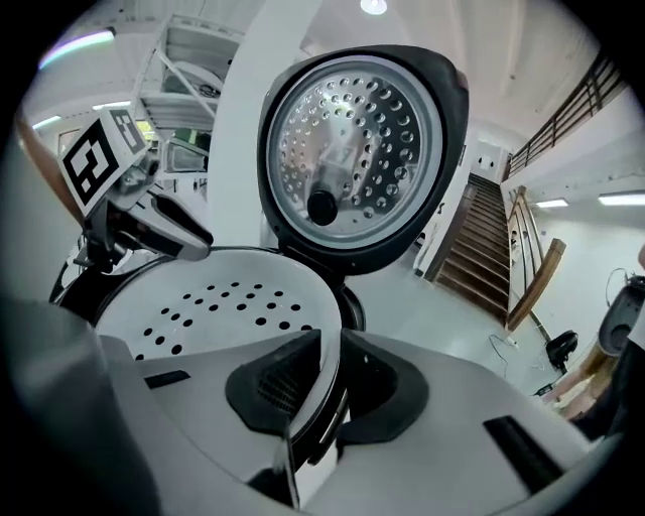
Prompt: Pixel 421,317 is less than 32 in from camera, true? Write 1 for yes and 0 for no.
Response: 0

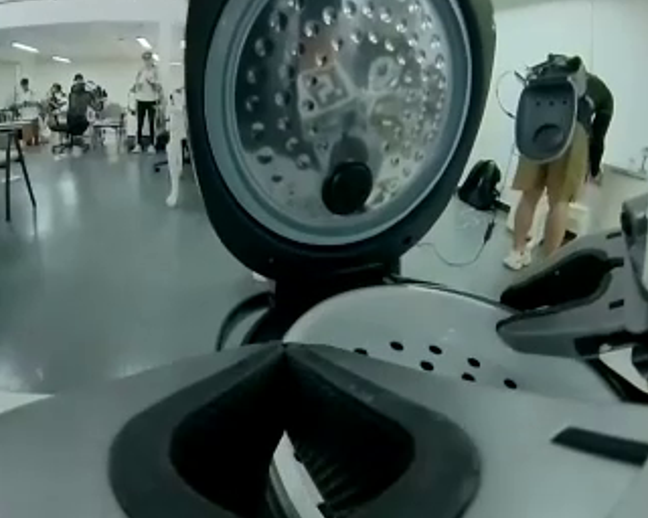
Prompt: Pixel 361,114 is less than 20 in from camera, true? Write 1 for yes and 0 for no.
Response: 1

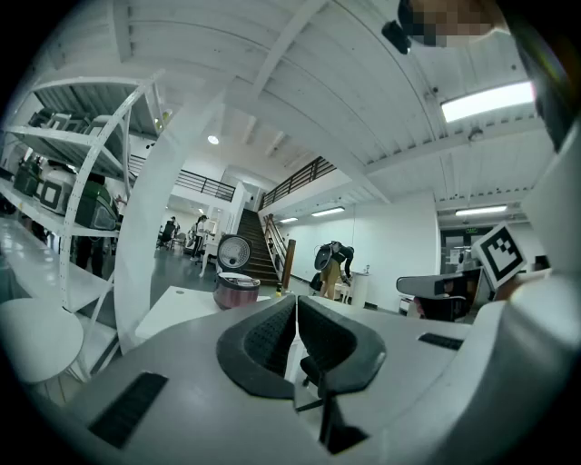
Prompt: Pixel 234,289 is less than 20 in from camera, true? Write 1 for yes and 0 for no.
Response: 0

